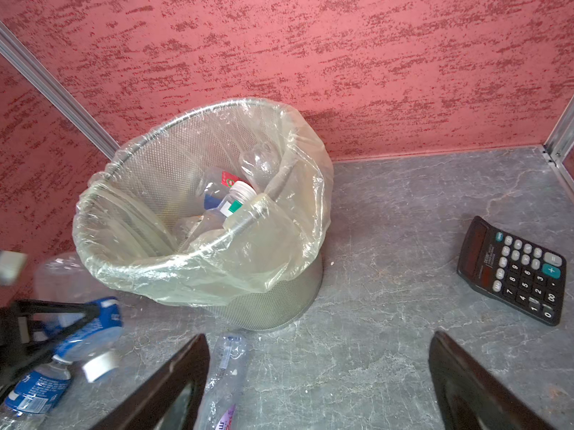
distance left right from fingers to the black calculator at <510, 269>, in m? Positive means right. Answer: +0.307
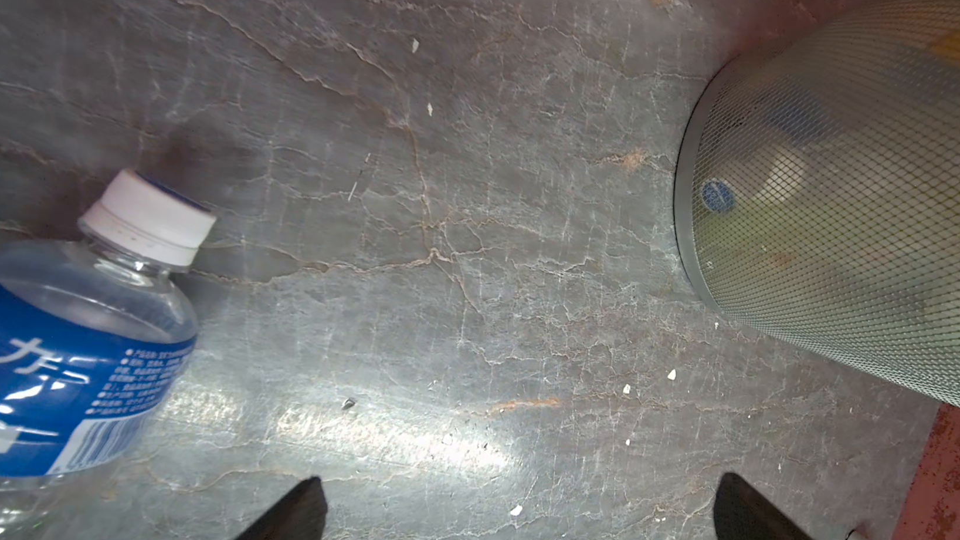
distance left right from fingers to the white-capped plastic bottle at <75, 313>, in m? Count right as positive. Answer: -0.134
